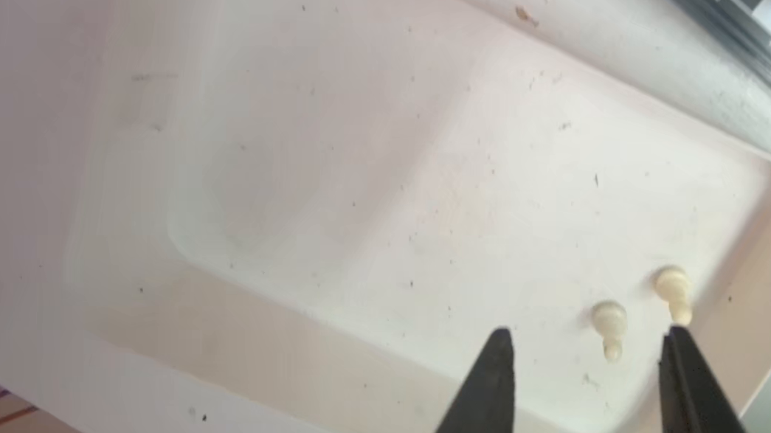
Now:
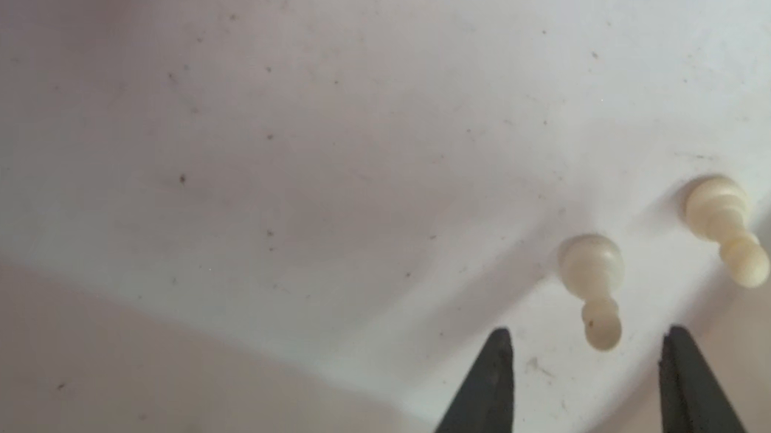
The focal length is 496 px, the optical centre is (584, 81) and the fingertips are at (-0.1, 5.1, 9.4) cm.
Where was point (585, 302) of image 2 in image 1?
[604, 339]
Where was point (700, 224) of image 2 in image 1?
[662, 293]
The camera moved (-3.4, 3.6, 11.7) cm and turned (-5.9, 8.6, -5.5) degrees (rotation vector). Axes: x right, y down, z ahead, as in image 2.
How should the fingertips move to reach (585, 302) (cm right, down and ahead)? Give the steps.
In image 1: (604, 339)
Lens distortion: small
Corrected for the turn = (604, 339) rotated by (5.9, -8.6, 5.5) degrees = (509, 276)
Shift in x = 509 − 585 = -76 px
Pixels from centre = 509 − 584 = -75 px
Depth = (focal length × move right − pixels from centre × move ahead) / shift = (496 × (-3.4) − (-75) × 11.7) / (-76) = (-1686.4 − (-877.5)) / (-76) = -808.9 / (-76) = 10.6 cm
Right of the camera ≈ 0.0 cm
Down from the camera ≈ 4.5 cm
From the fingertips = (right, down, depth) − fingertips = (0.0, 4.5, 10.6) − (-0.1, 5.1, 9.4) = (0.1, -0.6, 1.2) cm
Is that point where the fingertips would close? maybe
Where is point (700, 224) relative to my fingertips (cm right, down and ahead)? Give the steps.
In image 1: (662, 293)
Lens distortion: small
Corrected for the turn = (662, 293) rotated by (5.9, -8.6, 5.5) degrees = (568, 236)
Shift in x = 568 − 700 = -132 px
Pixels from centre = 568 − 584 = -16 px
Depth = (focal length × move right − pixels from centre × move ahead) / shift = (496 × (-3.4) − (-16) × 11.7) / (-132) = (-1686.4 − (-187.2)) / (-132) = -1499.2 / (-132) = 11.4 cm
Right of the camera ≈ 2.7 cm
Down from the camera ≈ 3.1 cm
From the fingertips = (right, down, depth) − fingertips = (2.7, 3.1, 11.4) − (-0.1, 5.1, 9.4) = (2.8, -2.0, 2.0) cm
Is that point where the fingertips would close? no
